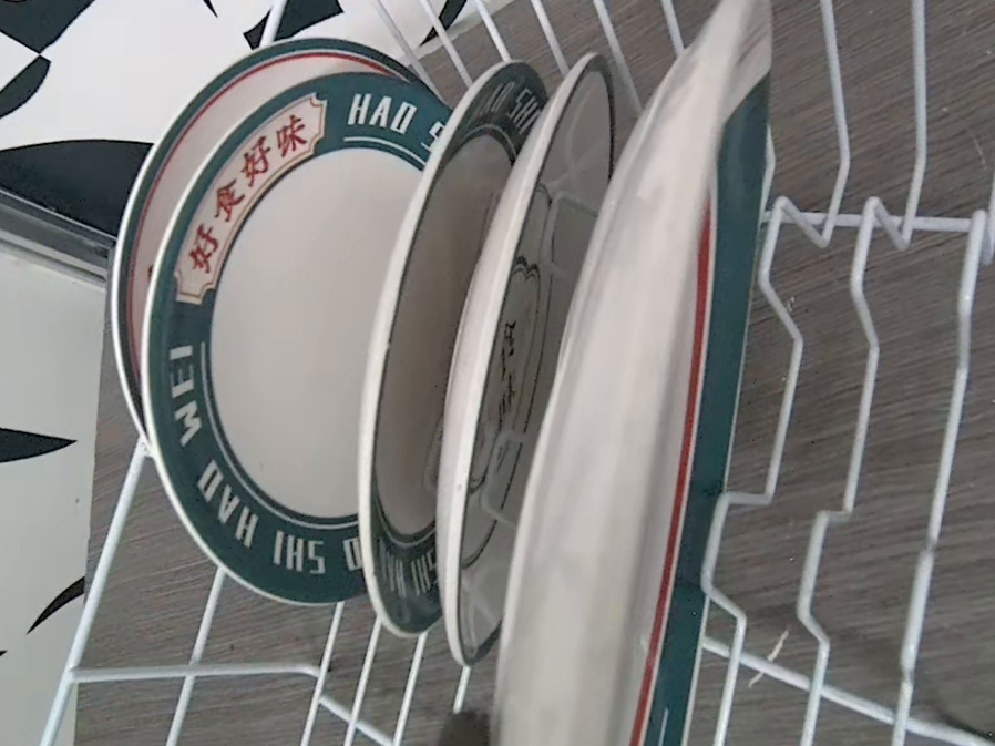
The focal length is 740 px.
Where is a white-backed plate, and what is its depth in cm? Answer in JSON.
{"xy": [284, 228], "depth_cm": 24.0}
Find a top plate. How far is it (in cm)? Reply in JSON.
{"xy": [269, 71], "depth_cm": 23.4}
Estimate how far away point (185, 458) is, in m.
0.214
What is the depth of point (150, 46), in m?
0.469
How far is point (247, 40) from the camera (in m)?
0.475
